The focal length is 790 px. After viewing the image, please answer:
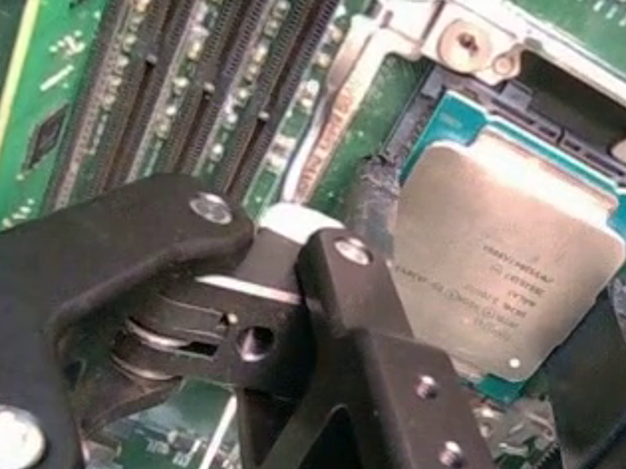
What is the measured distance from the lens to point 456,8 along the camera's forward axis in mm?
127

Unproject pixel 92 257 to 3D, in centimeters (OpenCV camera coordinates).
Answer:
(-2.3, 0.3, 8.9)

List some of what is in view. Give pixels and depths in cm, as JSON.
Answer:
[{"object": "socket", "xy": [477, 36], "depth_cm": 12.7}, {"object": "green motherboard", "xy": [171, 116], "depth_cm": 14.5}, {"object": "cpu", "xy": [517, 245], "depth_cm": 14.0}]

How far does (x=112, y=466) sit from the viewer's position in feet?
0.64

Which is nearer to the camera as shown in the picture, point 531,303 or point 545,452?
point 531,303

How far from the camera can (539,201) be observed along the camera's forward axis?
0.14 meters

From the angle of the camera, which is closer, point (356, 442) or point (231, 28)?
point (356, 442)

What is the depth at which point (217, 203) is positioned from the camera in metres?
0.11

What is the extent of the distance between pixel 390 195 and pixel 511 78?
0.094 ft

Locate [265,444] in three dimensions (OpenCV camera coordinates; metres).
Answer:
(-0.006, 0.029, 0.107)

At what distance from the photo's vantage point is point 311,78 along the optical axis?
14.0 cm

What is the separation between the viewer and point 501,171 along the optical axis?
13.5 centimetres

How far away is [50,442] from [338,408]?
1.24 inches

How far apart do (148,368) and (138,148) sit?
0.178ft

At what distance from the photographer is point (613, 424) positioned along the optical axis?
117 mm

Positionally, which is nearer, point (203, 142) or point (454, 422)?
point (454, 422)

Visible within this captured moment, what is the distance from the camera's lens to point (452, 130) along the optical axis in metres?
0.14

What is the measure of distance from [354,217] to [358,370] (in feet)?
0.14
